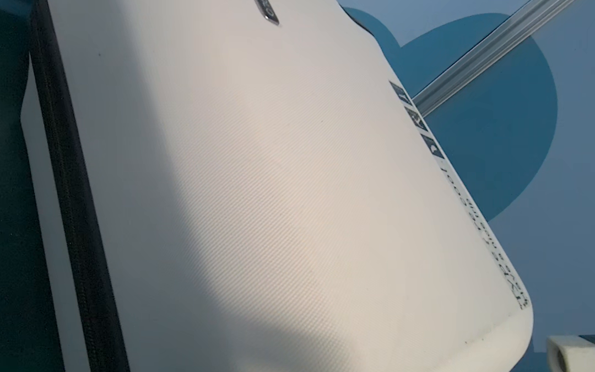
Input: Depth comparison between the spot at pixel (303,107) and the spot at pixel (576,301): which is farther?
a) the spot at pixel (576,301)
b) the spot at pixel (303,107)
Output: a
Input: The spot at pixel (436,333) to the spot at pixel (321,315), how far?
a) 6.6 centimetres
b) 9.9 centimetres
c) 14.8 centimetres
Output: a
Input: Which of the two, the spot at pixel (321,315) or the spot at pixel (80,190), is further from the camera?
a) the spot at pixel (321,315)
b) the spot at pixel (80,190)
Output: b
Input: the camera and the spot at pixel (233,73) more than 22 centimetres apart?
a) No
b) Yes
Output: a
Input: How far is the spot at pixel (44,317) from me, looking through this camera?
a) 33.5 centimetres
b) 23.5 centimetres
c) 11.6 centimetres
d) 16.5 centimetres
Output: b
